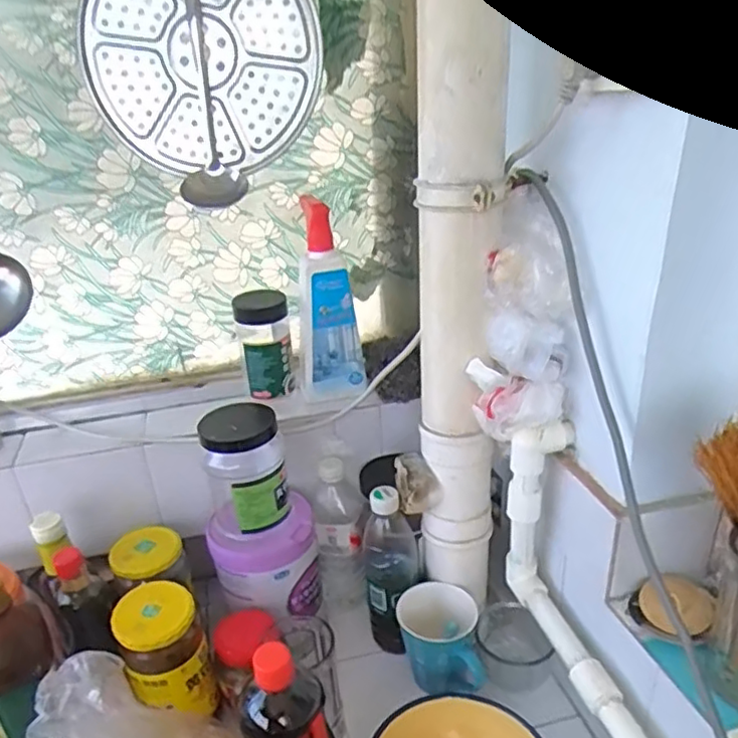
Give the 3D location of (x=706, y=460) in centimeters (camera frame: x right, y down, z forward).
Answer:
(22.4, 6.2, 43.5)

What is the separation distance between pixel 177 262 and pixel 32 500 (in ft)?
1.09

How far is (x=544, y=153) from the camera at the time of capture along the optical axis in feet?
2.03

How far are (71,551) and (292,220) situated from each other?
0.46 metres

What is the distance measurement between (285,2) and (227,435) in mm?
454

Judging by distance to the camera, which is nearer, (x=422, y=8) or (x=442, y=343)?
(x=422, y=8)

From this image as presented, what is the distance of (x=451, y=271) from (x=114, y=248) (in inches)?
16.22

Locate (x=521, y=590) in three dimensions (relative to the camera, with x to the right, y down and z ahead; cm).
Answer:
(17.1, 25.0, 71.3)

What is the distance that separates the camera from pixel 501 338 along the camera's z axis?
0.63 meters

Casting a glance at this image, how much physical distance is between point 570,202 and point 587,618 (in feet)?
1.35

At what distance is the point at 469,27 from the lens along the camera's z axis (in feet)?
1.69

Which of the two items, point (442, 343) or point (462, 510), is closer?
point (442, 343)

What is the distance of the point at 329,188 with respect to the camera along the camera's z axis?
802 millimetres

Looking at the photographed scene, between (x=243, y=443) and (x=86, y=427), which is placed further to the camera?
(x=86, y=427)

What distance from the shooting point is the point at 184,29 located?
2.265 ft

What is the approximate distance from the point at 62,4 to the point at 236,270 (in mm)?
317

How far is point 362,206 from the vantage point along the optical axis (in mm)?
825

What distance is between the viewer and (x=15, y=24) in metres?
0.65

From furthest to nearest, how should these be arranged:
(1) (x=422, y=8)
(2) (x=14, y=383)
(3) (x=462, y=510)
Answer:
1. (2) (x=14, y=383)
2. (3) (x=462, y=510)
3. (1) (x=422, y=8)

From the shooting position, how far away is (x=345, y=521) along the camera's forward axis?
792 mm

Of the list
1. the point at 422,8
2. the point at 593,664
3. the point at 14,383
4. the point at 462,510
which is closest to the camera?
the point at 422,8

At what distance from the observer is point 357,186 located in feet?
2.67

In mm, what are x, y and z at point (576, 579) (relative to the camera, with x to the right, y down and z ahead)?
(219, 224, 675)
